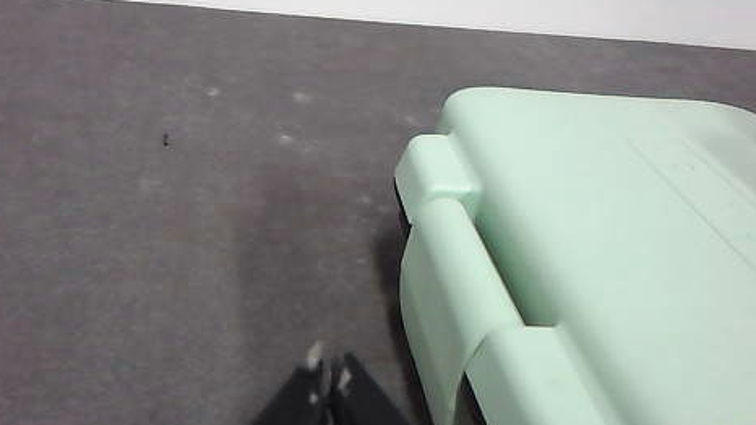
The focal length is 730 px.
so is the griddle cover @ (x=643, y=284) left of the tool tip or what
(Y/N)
N.
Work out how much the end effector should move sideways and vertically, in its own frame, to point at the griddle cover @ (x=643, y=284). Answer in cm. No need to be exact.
Right by 9 cm, down by 3 cm.
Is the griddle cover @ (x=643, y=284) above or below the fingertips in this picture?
Above.
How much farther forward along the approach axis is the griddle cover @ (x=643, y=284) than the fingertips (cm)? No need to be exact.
10 cm.
